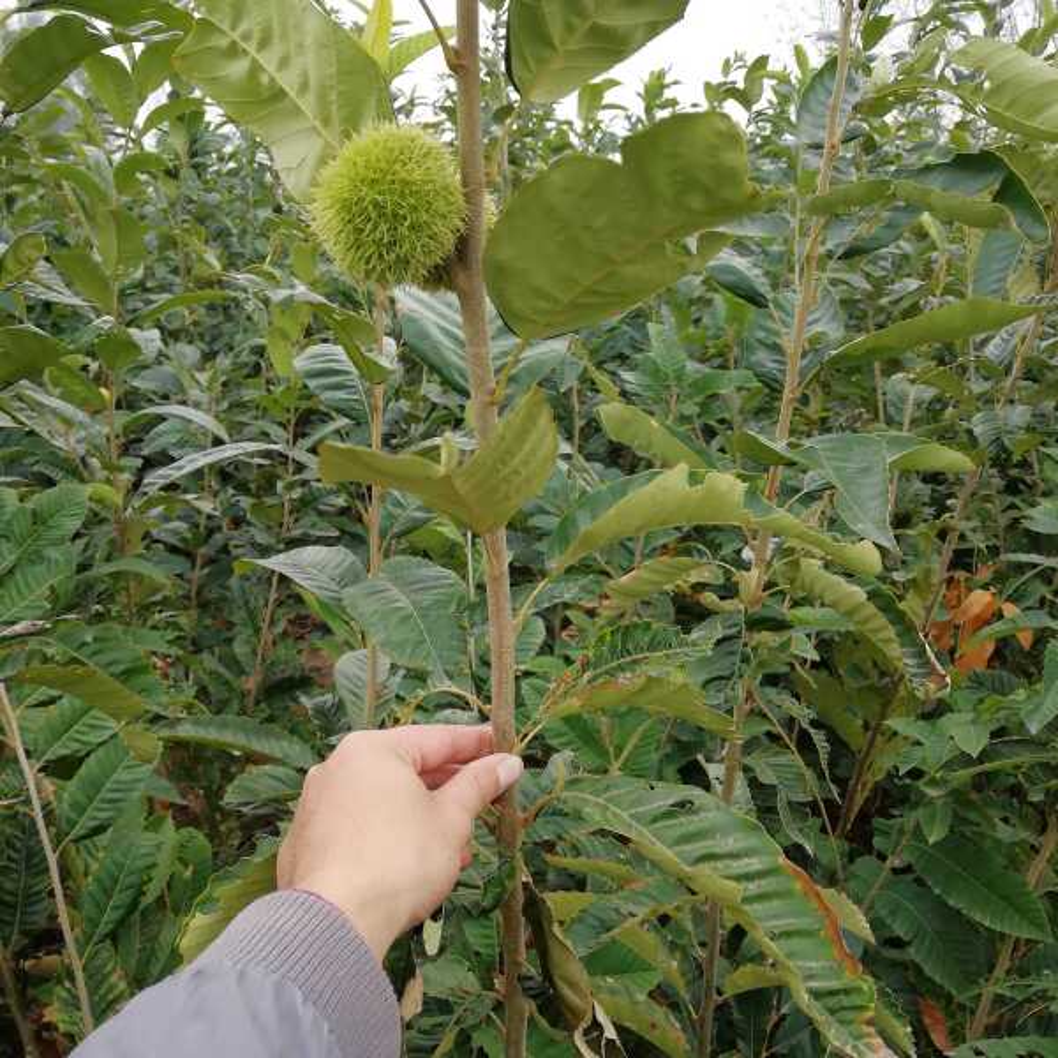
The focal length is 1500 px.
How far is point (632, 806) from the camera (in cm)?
80.2
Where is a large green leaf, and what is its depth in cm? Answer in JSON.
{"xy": [618, 226], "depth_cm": 66.4}
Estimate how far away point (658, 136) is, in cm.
63.1
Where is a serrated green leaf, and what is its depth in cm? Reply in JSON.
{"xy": [695, 512], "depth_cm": 76.7}
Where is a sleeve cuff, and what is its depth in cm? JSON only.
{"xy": [318, 967], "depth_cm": 70.3}
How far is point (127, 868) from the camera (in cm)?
98.2
